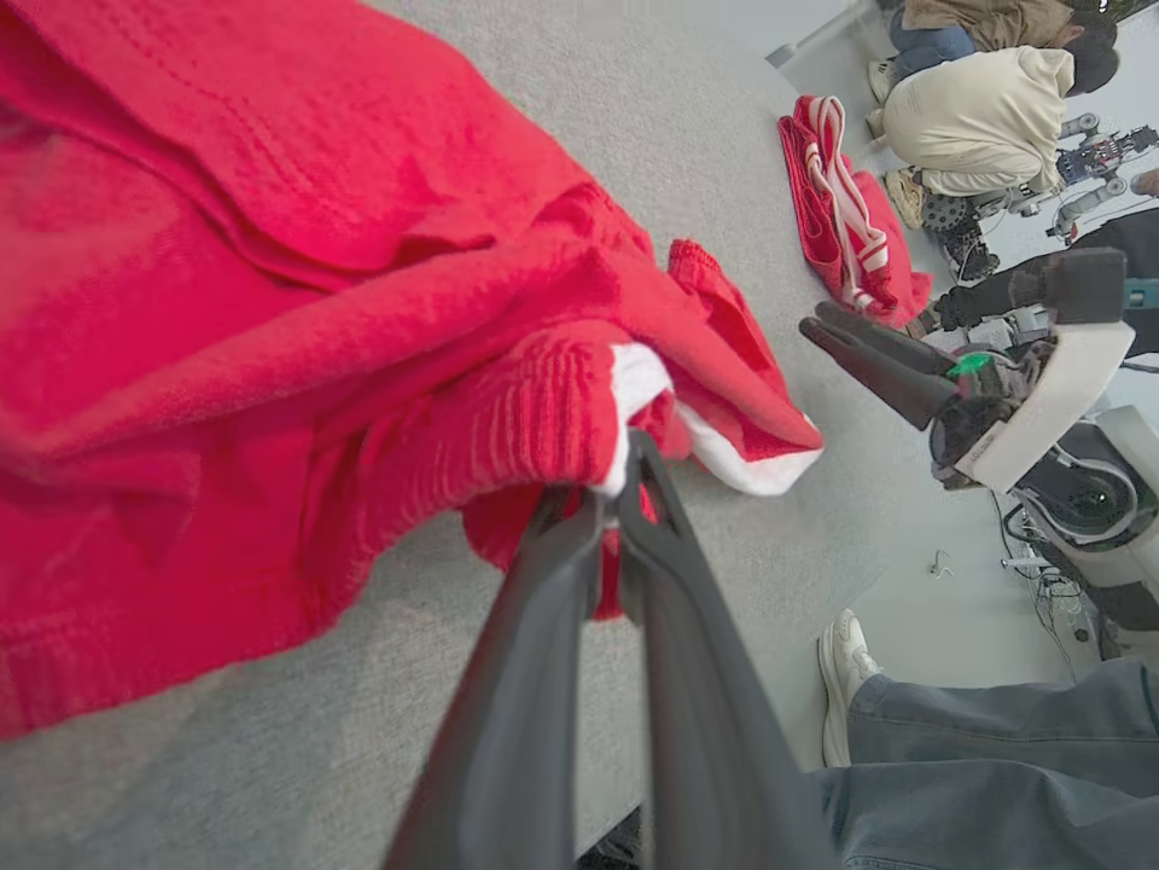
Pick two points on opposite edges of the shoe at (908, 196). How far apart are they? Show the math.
Real span ≈ 24.3 cm
Edge pixels: (895, 170), (923, 224)
Span in the image = √((923 − 895)² + (224 − 170)²) = 61 px
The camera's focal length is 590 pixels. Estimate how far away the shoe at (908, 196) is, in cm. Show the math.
Depth = focal length × real span ÷ span in the image = 590 × 24.3 ÷ 61 = 235.0 cm
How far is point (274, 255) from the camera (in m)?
0.13
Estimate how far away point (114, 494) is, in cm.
11.3
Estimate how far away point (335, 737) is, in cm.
14.0
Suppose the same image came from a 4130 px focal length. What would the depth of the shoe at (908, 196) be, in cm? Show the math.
Depth = focal length × real span ÷ span in the image = 4130 × 24.3 ÷ 61 = 1645.2 cm
